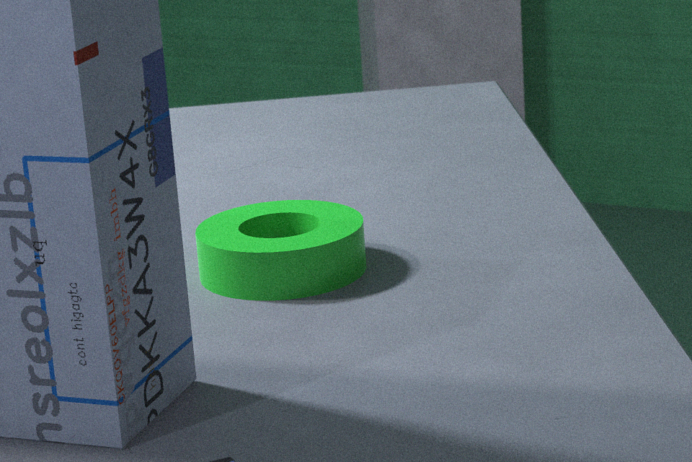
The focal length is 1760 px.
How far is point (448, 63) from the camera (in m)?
3.066
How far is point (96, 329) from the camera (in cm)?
53.0
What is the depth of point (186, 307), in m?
0.579
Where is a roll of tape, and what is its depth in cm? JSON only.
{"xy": [281, 262], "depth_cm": 65.4}
